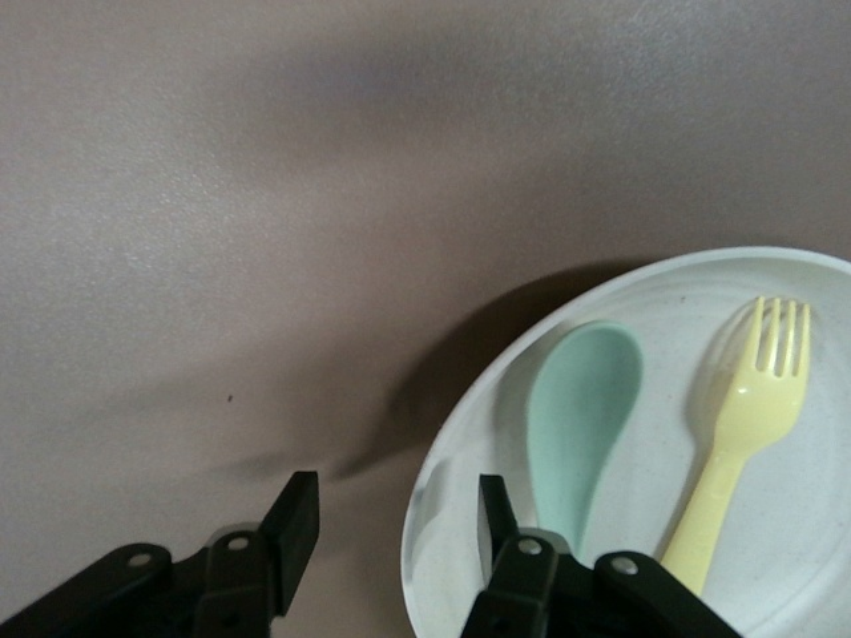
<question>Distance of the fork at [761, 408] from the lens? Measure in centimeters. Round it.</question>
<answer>The fork at [761, 408] sits about 17 cm away.</answer>
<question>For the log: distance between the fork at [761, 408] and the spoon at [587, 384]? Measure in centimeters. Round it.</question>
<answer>6 cm</answer>
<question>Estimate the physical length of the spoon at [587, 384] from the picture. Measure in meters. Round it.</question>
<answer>Roughly 0.07 m at its longest.</answer>
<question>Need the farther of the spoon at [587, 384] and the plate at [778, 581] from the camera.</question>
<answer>My answer is the plate.</answer>
